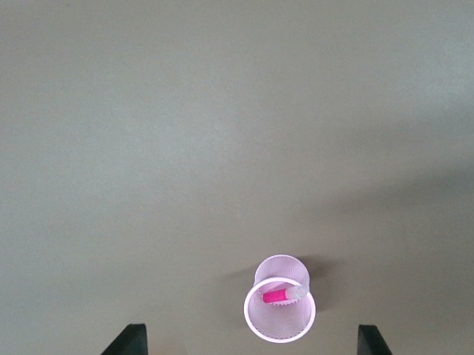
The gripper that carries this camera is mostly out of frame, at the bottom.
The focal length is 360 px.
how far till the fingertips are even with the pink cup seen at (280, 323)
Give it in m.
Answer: 0.331 metres.
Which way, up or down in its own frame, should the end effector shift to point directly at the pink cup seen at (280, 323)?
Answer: It's down in the gripper's frame.
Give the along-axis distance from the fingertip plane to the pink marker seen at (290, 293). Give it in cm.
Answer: About 27.9 centimetres.
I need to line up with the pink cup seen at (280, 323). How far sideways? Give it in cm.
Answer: Just about 1.5 centimetres right.
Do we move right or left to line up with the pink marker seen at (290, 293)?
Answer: Right, judging by the image.
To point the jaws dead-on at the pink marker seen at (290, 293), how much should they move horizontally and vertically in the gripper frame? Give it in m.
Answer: Shift 0.028 metres right and 0.064 metres down.
